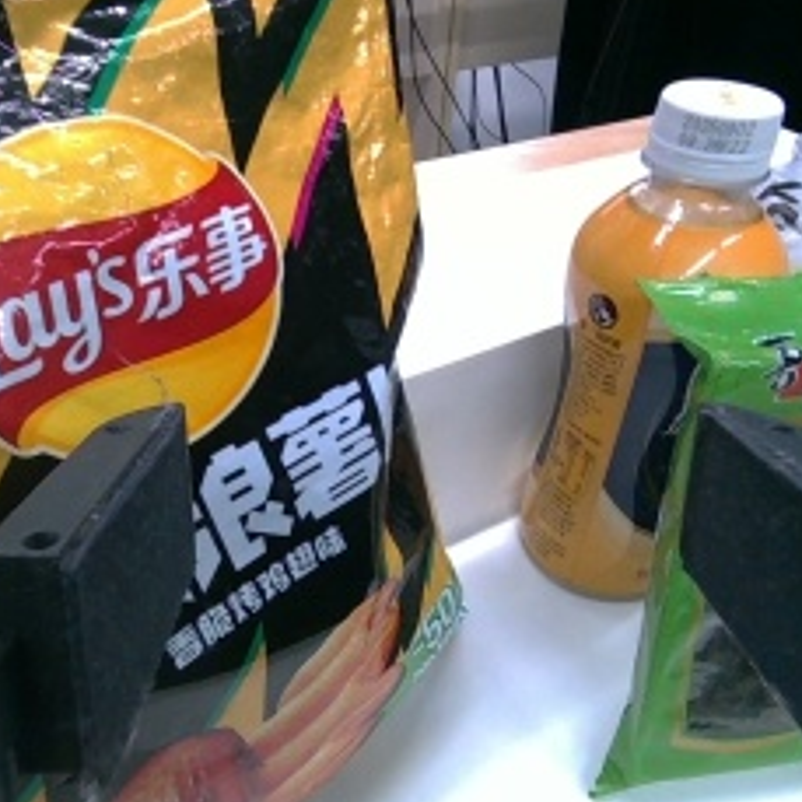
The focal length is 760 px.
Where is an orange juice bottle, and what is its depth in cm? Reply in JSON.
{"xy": [684, 225], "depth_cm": 20.0}
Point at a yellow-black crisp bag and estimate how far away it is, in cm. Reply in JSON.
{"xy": [12, 215], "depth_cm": 11.6}
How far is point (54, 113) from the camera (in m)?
0.12
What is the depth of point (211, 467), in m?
0.14
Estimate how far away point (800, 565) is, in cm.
7.9
